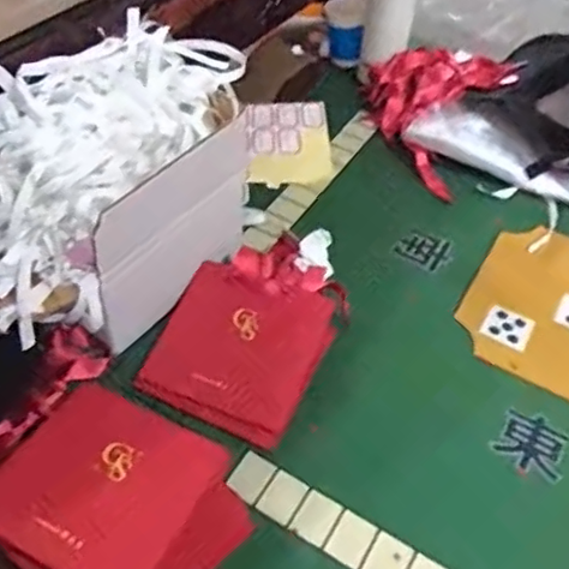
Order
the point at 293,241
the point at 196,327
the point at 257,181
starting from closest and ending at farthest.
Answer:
the point at 196,327 → the point at 293,241 → the point at 257,181

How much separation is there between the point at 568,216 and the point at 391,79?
277 mm

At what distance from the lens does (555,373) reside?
66.3 cm

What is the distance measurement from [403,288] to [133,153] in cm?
31.4

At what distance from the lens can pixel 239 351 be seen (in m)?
0.632

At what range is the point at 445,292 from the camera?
2.349ft

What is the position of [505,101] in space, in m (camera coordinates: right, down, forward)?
(0.288, -0.239, 0.894)

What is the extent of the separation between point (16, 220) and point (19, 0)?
0.221 metres

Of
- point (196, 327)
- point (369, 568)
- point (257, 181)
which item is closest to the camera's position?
point (369, 568)

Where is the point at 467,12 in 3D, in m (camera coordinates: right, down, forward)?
(0.578, -0.861, 2.151)

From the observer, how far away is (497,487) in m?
0.583

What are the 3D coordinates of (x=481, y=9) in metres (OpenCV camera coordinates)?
(0.627, -0.876, 2.163)

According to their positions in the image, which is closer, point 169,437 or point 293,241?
point 169,437

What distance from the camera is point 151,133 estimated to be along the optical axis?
0.549 metres

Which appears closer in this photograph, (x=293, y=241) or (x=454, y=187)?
(x=293, y=241)

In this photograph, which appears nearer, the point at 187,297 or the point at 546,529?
the point at 546,529

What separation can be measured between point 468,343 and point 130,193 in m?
0.357

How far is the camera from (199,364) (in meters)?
0.626

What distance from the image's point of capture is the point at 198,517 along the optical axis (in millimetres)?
503

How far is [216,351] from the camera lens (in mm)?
631

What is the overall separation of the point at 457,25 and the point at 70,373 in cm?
191.0

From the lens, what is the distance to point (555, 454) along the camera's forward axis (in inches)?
23.72

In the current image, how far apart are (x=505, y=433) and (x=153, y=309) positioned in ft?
1.127
